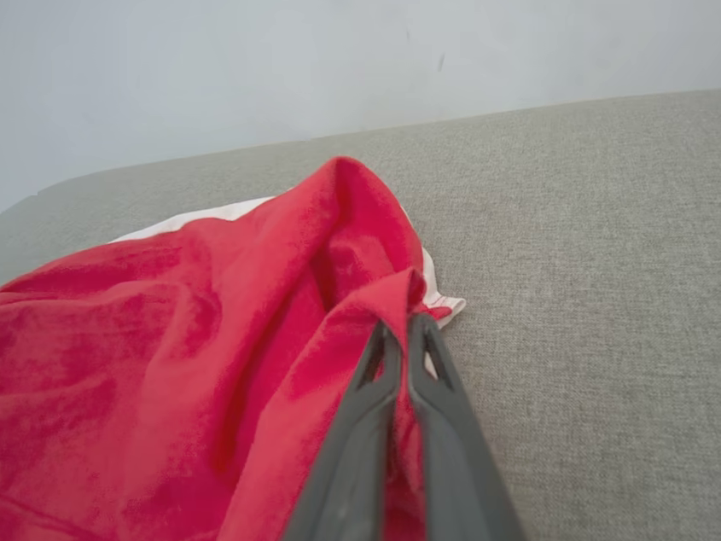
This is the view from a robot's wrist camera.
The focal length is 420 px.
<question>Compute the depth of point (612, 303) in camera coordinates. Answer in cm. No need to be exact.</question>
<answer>15 centimeters</answer>
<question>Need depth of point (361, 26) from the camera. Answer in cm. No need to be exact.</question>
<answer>47 centimeters</answer>
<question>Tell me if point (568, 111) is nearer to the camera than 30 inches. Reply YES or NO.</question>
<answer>YES</answer>
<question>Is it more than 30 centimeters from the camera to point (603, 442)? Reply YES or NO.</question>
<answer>NO</answer>
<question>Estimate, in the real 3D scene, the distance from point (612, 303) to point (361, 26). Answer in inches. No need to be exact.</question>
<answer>17 inches</answer>
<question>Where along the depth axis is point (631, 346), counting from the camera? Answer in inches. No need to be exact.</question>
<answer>5 inches</answer>
